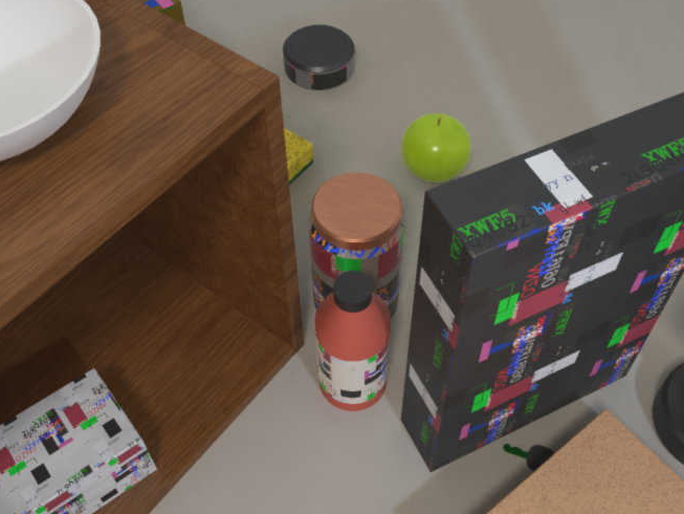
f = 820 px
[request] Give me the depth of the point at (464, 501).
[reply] I'd estimate 675 millimeters.
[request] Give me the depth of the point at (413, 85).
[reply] I'd estimate 971 millimeters.
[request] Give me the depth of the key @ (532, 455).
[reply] I'd estimate 694 millimeters.
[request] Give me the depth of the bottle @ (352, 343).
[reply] I'd estimate 637 millimeters.
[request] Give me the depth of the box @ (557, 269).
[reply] I'd estimate 502 millimeters.
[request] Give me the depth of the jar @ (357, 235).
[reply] I'd estimate 657 millimeters.
